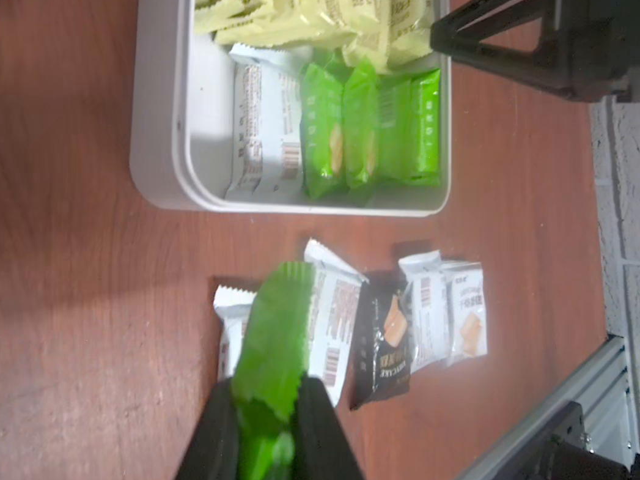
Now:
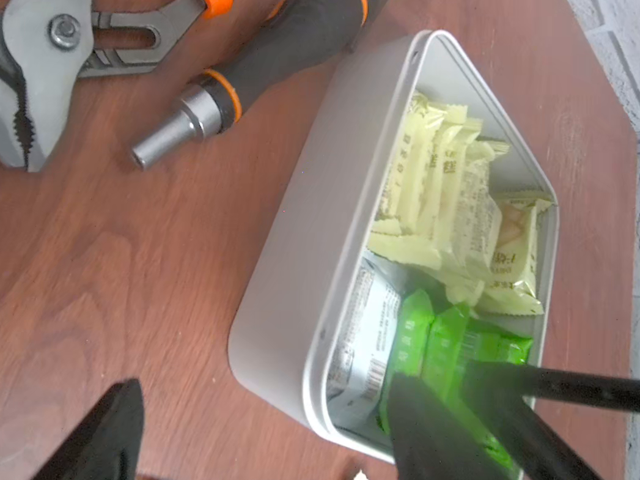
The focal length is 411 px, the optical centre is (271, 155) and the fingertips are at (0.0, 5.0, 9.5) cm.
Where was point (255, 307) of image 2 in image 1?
[140, 135]
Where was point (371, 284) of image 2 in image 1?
[260, 77]
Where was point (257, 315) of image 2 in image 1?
[143, 141]
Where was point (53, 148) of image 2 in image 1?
out of view
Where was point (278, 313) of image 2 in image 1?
[151, 130]
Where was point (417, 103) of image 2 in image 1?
out of view
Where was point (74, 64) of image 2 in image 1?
out of view
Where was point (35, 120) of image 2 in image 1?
out of view
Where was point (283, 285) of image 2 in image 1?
[150, 103]
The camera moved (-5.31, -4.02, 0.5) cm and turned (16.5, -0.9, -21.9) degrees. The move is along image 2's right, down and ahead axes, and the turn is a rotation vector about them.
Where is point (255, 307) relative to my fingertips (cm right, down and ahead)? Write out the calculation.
In image 1: (140, 135)
Lens distortion: small
Corrected for the turn = (140, 135) rotated by (-16.5, 0.9, 21.9) degrees = (140, 205)
Parallax in x = 140 - 255 = -115 px
Pixels from centre = 140 - 271 = -131 px
Depth = (focal length * move right - pixels from centre * move ahead) / parallax = (411 * (-5.31) - (-131) * 0.5) / (-115) = (-2182.41 - (-65.5)) / (-115) = -2116.91 / (-115) = 18.4 cm
Right of the camera ~ -0.7 cm
Down from the camera ~ 6.3 cm
From the fingertips = (right, down, depth) - fingertips = (-0.7, 6.3, 18.4) - (0.0, 5.0, 9.5) = (-0.7, 1.3, 8.9) cm
Between the fingers? no
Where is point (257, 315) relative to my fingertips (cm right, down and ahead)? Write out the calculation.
In image 1: (143, 141)
Lens distortion: small
Corrected for the turn = (143, 141) rotated by (-16.5, 0.9, 21.9) degrees = (140, 211)
Parallax in x = 140 - 257 = -117 px
Pixels from centre = 140 - 271 = -131 px
Depth = (focal length * move right - pixels from centre * move ahead) / parallax = (411 * (-5.31) - (-131) * 0.5) / (-117) = (-2182.41 - (-65.5)) / (-117) = -2116.91 / (-117) = 18.1 cm
Right of the camera ~ -0.6 cm
Down from the camera ~ 6.6 cm
From the fingertips = (right, down, depth) - fingertips = (-0.6, 6.6, 18.1) - (0.0, 5.0, 9.5) = (-0.6, 1.6, 8.6) cm
Between the fingers? no
